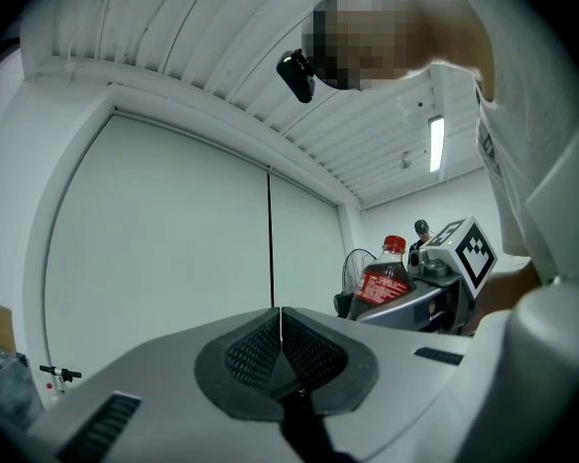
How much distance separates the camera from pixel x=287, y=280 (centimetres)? around 145.1 centimetres
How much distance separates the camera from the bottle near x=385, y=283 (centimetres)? around 13.6 centimetres
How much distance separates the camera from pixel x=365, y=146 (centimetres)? around 175.7 centimetres
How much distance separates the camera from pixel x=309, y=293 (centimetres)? around 163.0 centimetres
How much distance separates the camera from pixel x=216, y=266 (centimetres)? around 101.3 centimetres
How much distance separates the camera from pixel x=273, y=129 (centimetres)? around 148.0 centimetres
